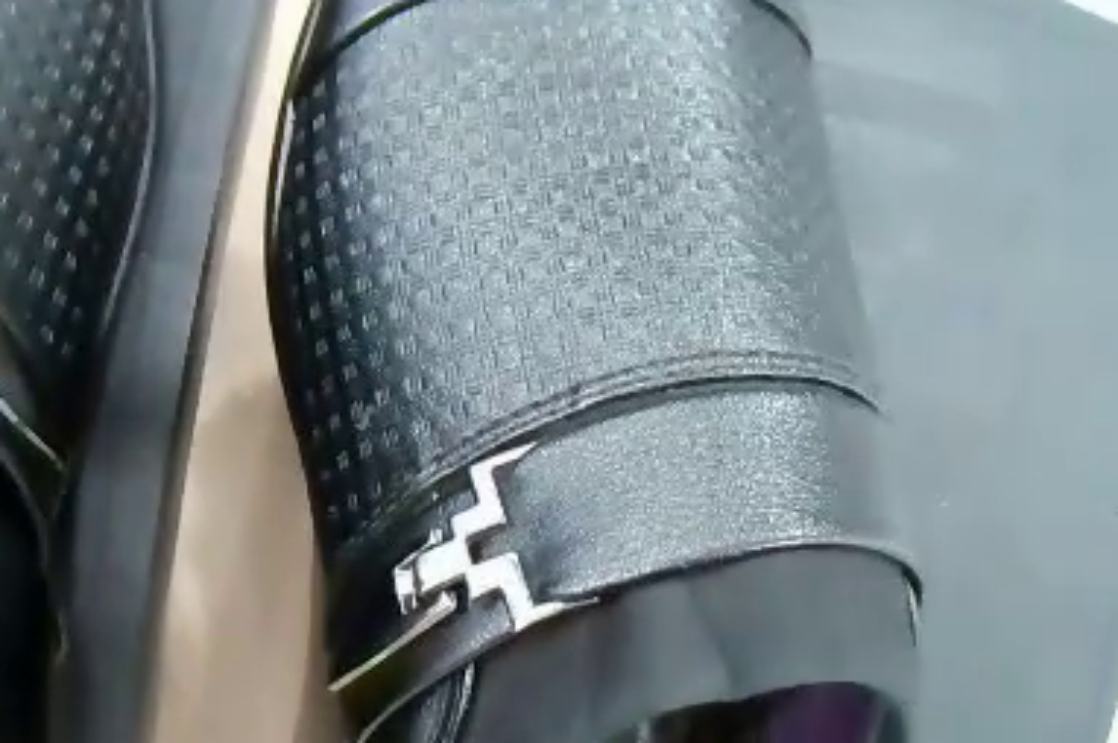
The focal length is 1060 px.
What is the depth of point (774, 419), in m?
0.13
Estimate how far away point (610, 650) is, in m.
0.12
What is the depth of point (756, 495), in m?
0.12
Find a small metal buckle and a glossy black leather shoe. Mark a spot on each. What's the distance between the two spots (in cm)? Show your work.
Small metal buckle: pixel (443, 577), depth ≈ 13.4 cm
Glossy black leather shoe: pixel (566, 311), depth ≈ 13.9 cm
Gap across the image ≈ 3.9 cm
Depth gap = 13.9 - 13.4 = 0.5 cm
Total distance = sqrt(gap across the image^2 + depth gap^2) = sqrt(3.9^2 + 0.5^2) = 3.9 cm
